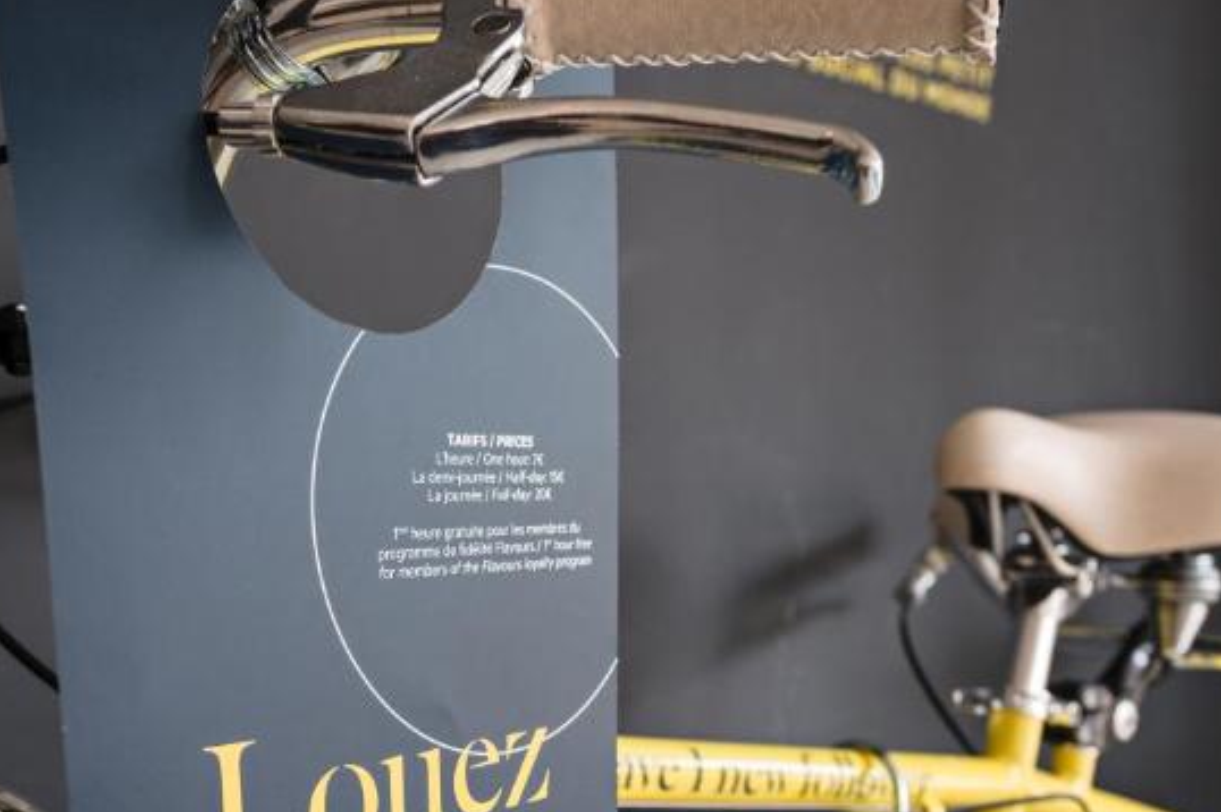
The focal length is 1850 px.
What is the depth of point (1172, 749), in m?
2.121
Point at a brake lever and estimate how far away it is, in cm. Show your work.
Location: (455, 87)
Edge pixels: (212, 55), (881, 157)
Size in pixels = √((881 − 212)² + (157 − 55)²) = 677 px
Real size ≈ 19.8 cm
Depth = focal length × real size ÷ size in pixels = 1850 × 19.8 ÷ 677 = 54.1 cm
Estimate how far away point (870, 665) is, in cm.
167.6
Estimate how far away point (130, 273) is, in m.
0.549
